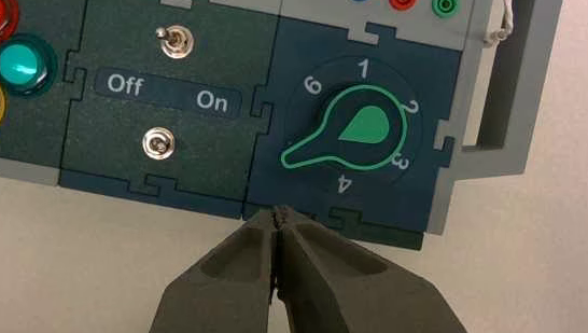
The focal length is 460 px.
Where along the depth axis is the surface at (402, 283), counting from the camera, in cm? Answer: 8.8
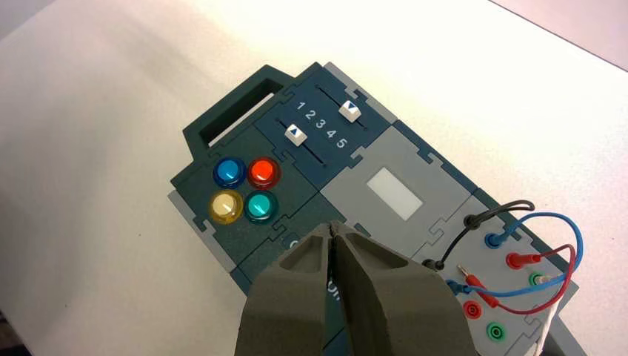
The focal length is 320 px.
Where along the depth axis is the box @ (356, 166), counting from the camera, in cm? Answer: 30.0
